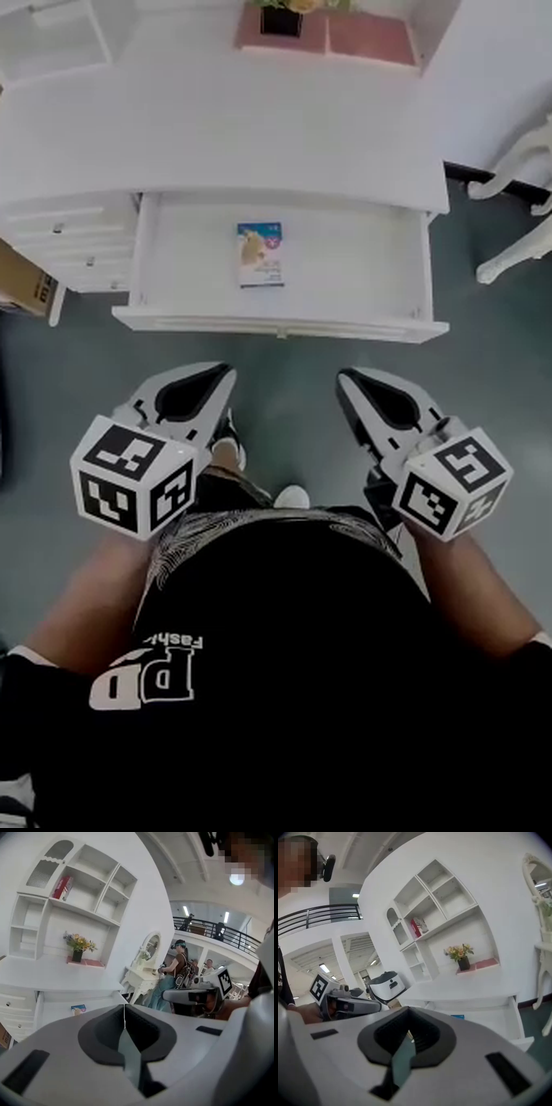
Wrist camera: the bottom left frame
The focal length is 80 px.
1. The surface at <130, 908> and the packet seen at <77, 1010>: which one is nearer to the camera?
The packet seen at <77, 1010>
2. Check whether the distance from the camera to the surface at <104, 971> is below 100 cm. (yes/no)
Yes
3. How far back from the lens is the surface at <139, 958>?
147.0 cm
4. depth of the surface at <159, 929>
164.9 cm
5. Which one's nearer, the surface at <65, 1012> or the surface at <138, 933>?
The surface at <65, 1012>
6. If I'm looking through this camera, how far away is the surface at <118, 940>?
107.7 cm
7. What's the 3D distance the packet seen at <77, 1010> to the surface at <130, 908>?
129.3 cm
